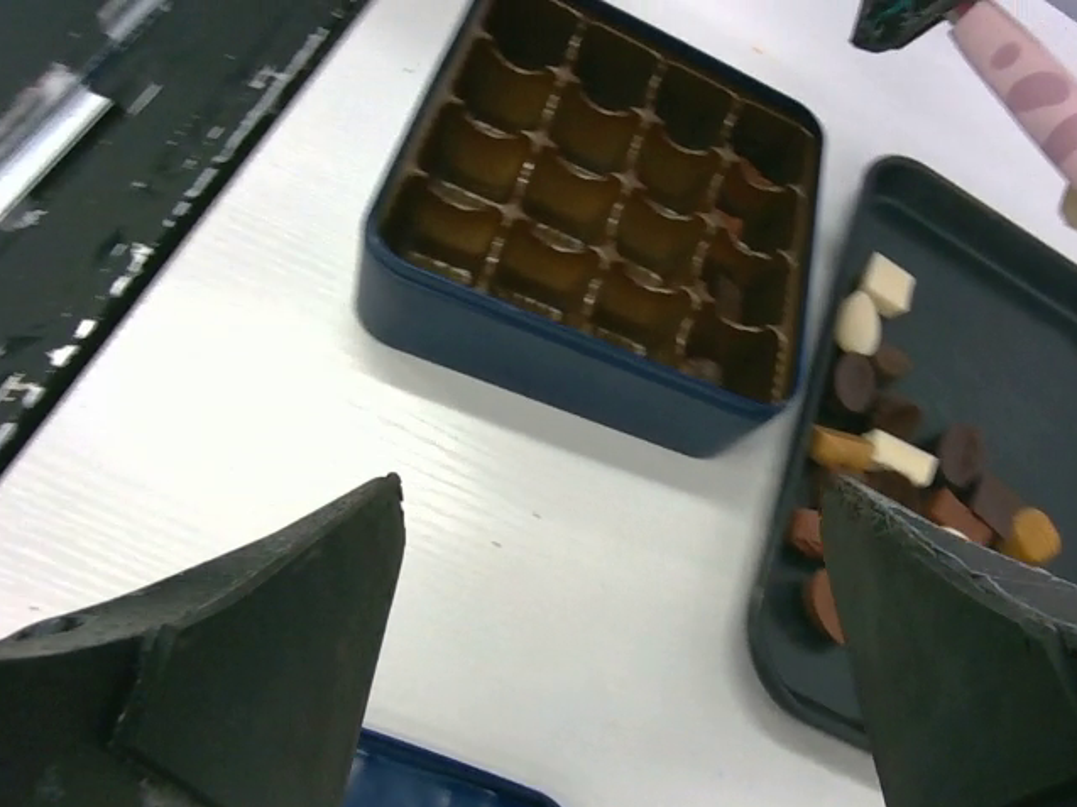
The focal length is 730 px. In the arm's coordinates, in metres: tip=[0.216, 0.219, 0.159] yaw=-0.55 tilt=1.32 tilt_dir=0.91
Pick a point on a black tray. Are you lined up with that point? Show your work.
Black tray: pixel (1035, 354)
Going straight down, the gripper lands at: (457, 599)
Offset right in the picture ≈ 0.349 m
Offset up in the picture ≈ 0.172 m
Picture right, in the arm's axes = (cos(yaw), sin(yaw)) = (cos(-0.55), sin(-0.55)) = (0.853, -0.523)
Picture up, in the arm's axes = (-sin(yaw), cos(yaw)) = (0.523, 0.853)
Move = offset right × picture right + offset up × picture up = 0.349 × (0.853, -0.523) + 0.172 × (0.523, 0.853) = (0.388, -0.036) m
New position = tip + move = (0.216, 0.219) + (0.388, -0.036) = (0.604, 0.183) m
Distance to move = √(0.388² + (-0.036)²) = 0.390 m
Lined up (within 0.02 m)? 0.390 ≥ 0.02, so no
